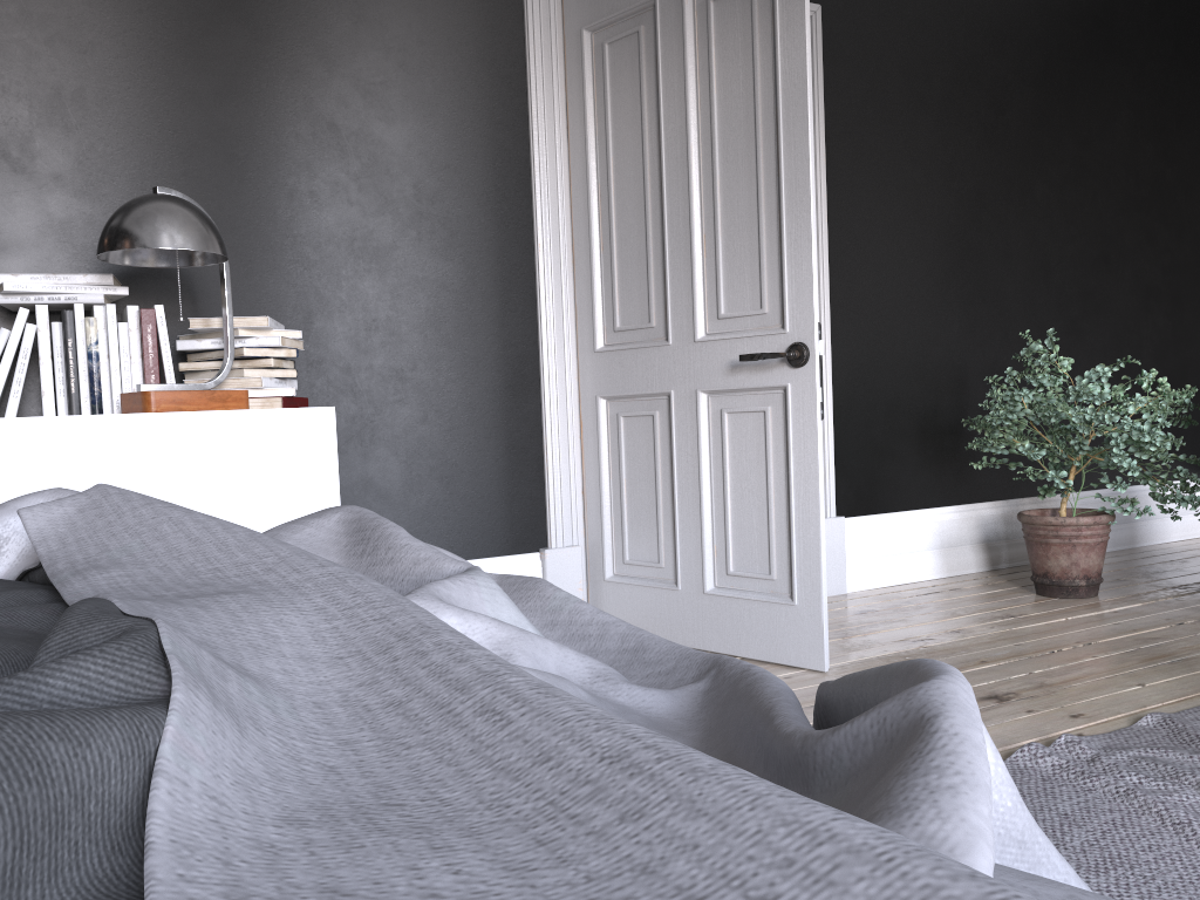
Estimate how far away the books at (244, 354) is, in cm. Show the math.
Opposite edges: (186, 355), (297, 353)
Physical span ≈ 33.1 cm
Span in the image = √((297 - 186)² + (355 - 353)²) = 111 px
Focal length ≈ 1040 px
Depth = focal length × physical span / span in the image = 1040 × 33.1 / 111 = 310.1 cm
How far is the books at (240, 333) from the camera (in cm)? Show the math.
Opposite edges: (178, 335), (302, 334)
Physical span ≈ 37.4 cm
Span in the image = √((302 - 178)² + (335 - 334)²) = 124 px
Depth = focal length × physical span / span in the image = 1040 × 37.4 / 124 = 313.7 cm
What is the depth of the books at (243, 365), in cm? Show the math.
Opposite edges: (179, 365), (295, 363)
Physical span ≈ 34.8 cm
Span in the image = √((295 - 179)² + (365 - 363)²) = 116 px
Depth = focal length × physical span / span in the image = 1040 × 34.8 / 116 = 312.0 cm
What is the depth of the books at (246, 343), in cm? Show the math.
Opposite edges: (176, 345), (302, 342)
Physical span ≈ 37.9 cm
Span in the image = √((302 - 176)² + (345 - 342)²) = 126 px
Depth = focal length × physical span / span in the image = 1040 × 37.9 / 126 = 312.8 cm
